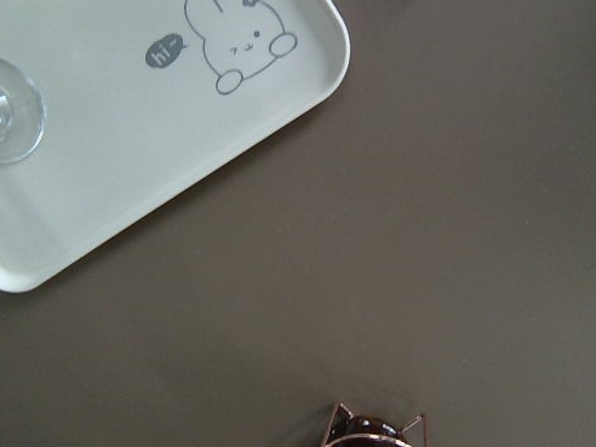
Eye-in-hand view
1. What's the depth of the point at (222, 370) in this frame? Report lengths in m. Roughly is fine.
0.41 m.
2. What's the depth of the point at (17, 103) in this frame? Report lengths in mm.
Its depth is about 377 mm.
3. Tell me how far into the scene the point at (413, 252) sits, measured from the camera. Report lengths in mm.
Depth: 365 mm.
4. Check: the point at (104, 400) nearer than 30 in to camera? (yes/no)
Yes
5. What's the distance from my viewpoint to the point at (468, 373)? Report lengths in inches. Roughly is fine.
Looks like 15 in.
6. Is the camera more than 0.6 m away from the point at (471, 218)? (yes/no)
No
